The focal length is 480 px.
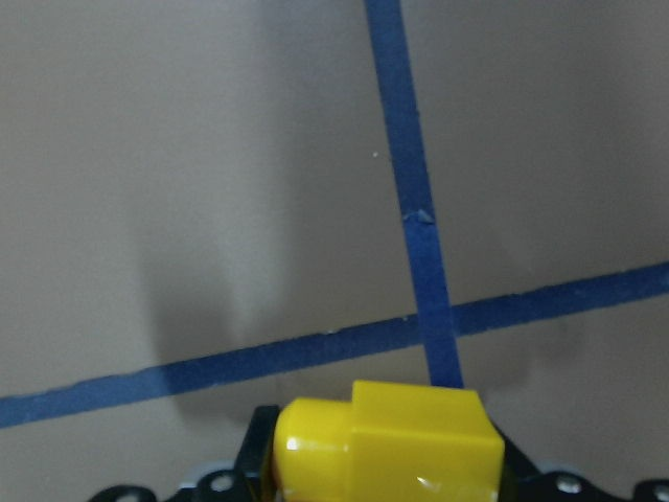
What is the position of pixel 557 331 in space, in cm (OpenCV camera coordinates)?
(7.0, 2.5, 15.5)

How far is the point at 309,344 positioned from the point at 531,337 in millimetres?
71

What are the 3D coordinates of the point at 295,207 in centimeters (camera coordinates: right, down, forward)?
(-1.3, -1.4, 14.9)

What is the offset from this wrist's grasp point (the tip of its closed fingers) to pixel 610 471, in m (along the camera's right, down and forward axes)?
(0.080, 0.016, 0.002)

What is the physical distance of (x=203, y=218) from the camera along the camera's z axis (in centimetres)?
14.9

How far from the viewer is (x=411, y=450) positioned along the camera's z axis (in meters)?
0.12

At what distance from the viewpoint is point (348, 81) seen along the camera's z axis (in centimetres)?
14.3

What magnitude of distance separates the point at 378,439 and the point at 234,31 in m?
0.12

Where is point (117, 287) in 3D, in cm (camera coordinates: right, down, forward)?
(-6.9, 1.1, 15.1)

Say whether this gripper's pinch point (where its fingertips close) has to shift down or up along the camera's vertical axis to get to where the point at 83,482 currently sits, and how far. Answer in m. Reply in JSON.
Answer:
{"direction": "down", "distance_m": 0.019}

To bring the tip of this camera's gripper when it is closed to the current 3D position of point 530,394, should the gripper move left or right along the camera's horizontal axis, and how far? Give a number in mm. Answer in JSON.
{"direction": "right", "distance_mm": 51}

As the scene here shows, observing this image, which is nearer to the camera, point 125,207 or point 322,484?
point 322,484

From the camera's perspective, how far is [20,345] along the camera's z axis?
0.15 metres

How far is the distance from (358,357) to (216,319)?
0.05 meters

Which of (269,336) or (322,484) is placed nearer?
(322,484)

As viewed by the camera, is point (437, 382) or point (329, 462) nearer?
point (329, 462)

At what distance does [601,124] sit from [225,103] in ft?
0.37

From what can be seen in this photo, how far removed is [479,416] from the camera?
0.433 feet

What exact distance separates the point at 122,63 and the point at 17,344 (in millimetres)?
94

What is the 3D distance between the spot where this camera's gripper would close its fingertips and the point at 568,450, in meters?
0.07

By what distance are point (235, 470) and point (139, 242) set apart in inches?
2.94

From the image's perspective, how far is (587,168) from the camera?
0.484ft

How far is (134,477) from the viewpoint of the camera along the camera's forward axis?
0.16 meters

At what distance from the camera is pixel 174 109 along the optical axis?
0.472ft

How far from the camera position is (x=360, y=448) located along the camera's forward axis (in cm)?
12.4
